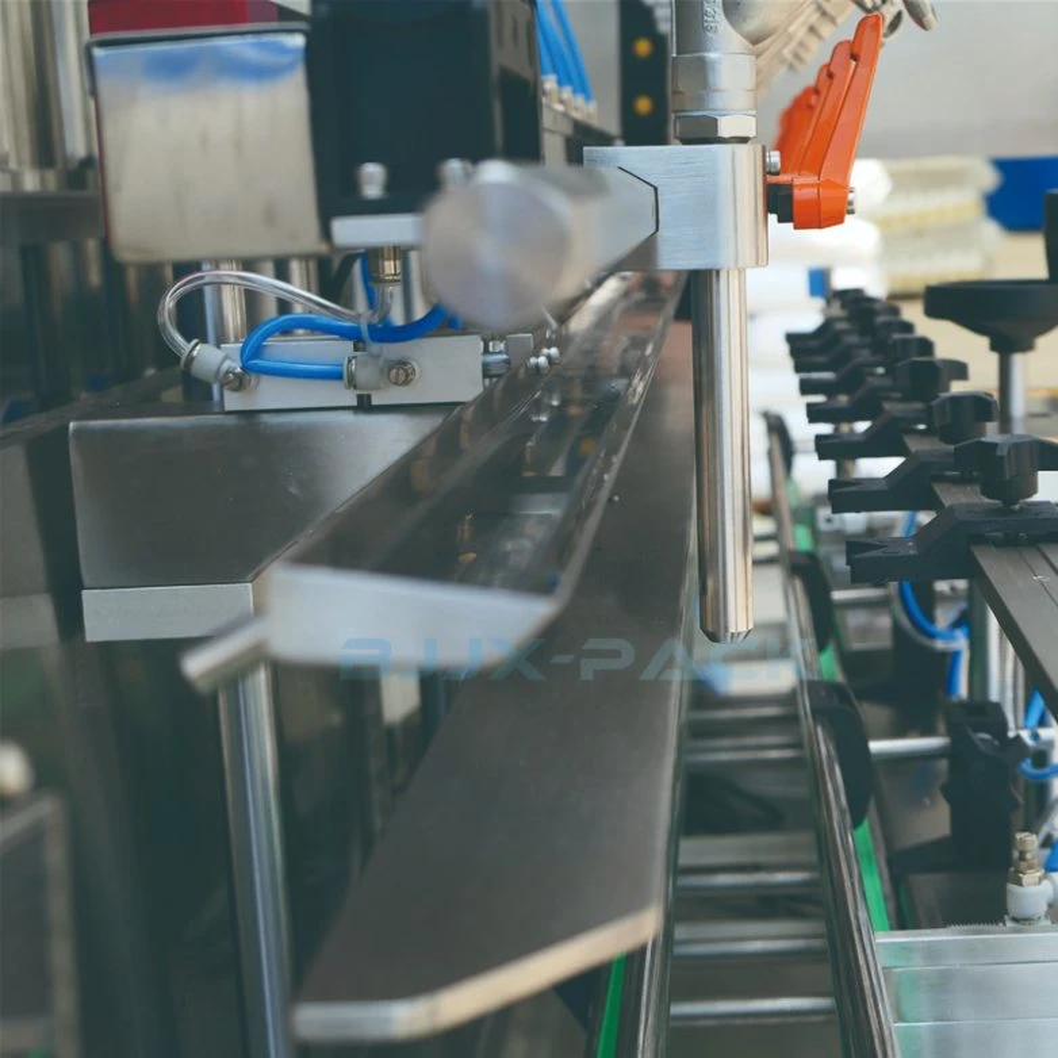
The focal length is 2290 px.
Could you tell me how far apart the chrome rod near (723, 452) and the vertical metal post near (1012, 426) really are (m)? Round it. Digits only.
0.51
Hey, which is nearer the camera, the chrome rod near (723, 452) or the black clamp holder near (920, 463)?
chrome rod
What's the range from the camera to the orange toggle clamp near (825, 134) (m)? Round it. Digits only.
0.88
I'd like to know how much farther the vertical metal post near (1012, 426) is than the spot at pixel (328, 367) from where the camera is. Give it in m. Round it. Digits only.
0.31
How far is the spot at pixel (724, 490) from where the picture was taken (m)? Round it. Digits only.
0.79
